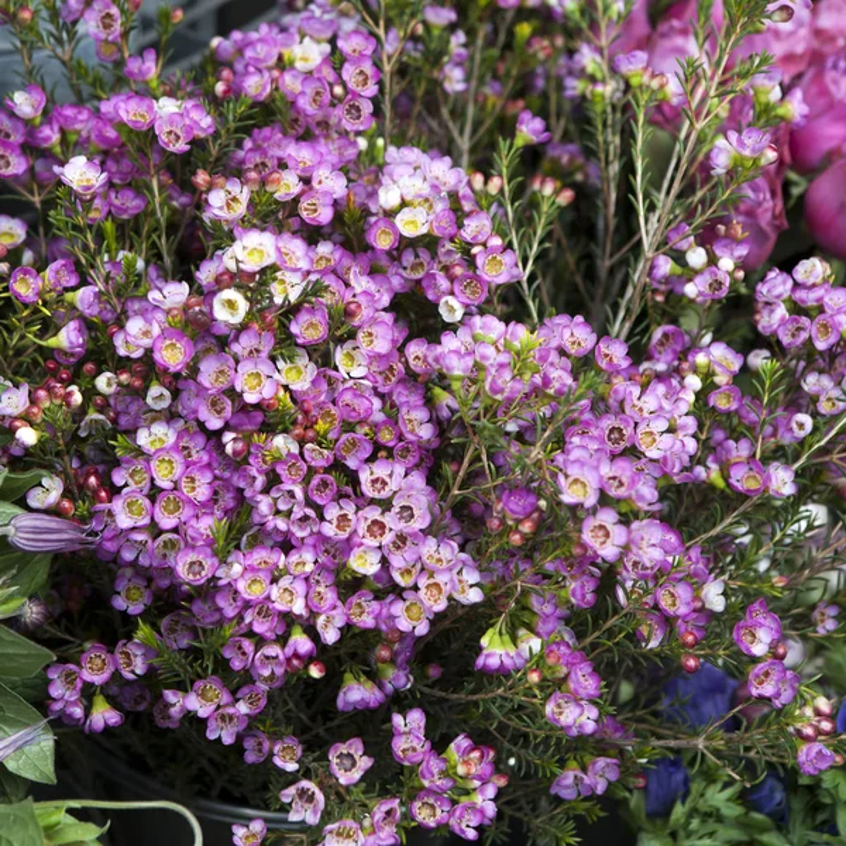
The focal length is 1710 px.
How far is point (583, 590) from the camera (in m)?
0.582
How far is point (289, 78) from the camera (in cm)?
65.5
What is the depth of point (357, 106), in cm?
65.9
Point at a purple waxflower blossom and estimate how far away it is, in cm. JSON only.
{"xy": [82, 176], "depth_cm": 60.7}
